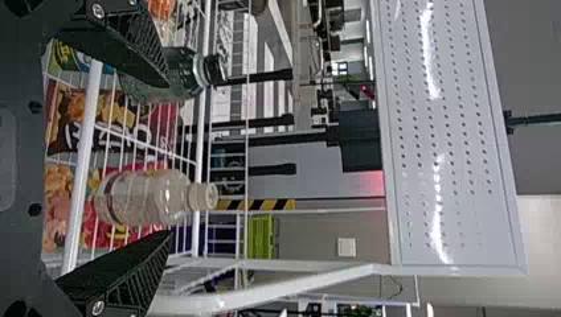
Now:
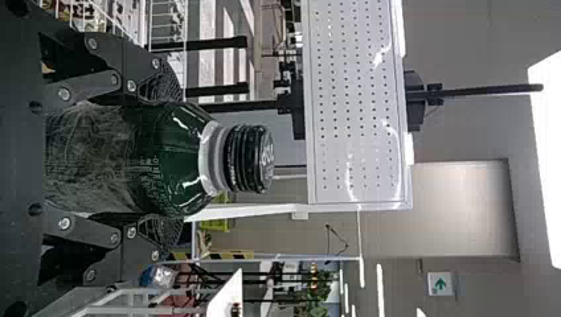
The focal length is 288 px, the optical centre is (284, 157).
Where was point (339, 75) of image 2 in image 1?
[421, 114]
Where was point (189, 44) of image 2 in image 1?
[234, 78]
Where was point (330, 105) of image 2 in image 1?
[412, 147]
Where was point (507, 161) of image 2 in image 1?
out of view
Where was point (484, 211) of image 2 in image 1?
out of view
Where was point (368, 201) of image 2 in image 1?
[467, 264]
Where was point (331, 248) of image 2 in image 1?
[383, 290]
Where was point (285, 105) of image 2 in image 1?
[333, 137]
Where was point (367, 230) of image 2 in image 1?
hidden
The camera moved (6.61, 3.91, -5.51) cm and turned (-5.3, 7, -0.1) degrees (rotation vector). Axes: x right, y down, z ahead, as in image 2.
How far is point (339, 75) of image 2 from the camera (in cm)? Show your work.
Match in image 1: (421, 114)
Lens distortion: small
Without the rotation = (421, 114) rotated by (5.3, -7, 0.1) degrees = (382, 89)
Shift in x = 382 - 339 = 43 px
Pixels from centre = 382 - 284 = 98 px
Depth = (focal length * move right - pixels from centre * move ahead) / shift = (288 * 6.61 - 98 * (-5.51)) / 43 = (1903.68 - (-539.98)) / 43 = 2443.66 / 43 = 56.8 cm
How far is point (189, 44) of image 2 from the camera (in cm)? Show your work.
Match in image 1: (234, 78)
Lens distortion: small
Without the rotation = (234, 78) rotated by (5.3, -7, 0.1) degrees = (195, 45)
Shift in x = 195 - 189 = 6 px, too small to triangulate
Depth by eye: about 183.4 cm
